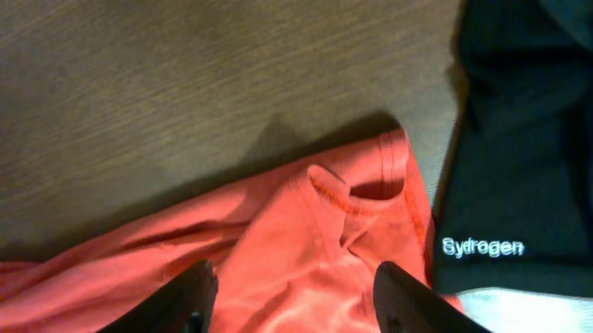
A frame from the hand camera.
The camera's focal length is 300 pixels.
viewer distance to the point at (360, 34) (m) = 0.162
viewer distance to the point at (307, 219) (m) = 0.178
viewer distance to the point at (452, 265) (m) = 0.191
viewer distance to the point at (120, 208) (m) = 0.227
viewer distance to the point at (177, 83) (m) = 0.186
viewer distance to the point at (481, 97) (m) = 0.156
